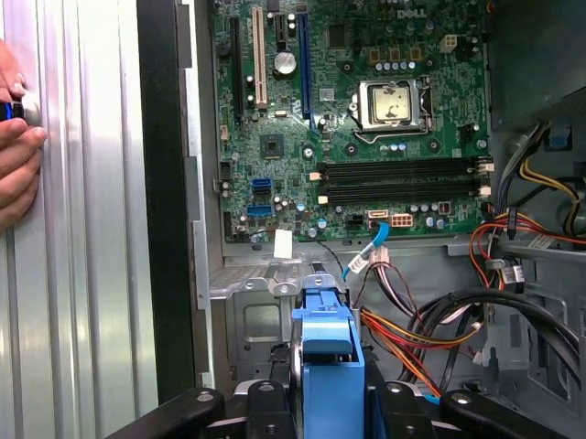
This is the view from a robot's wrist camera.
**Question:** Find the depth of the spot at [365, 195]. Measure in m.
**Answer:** 0.323 m

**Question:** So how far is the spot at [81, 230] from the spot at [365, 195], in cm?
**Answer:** 27.2 cm

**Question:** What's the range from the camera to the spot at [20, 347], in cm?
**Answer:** 34.8 cm

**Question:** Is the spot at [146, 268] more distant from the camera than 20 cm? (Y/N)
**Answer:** Y

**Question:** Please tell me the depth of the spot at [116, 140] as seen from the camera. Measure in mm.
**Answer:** 348 mm

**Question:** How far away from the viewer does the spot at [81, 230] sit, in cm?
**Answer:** 34.8 cm

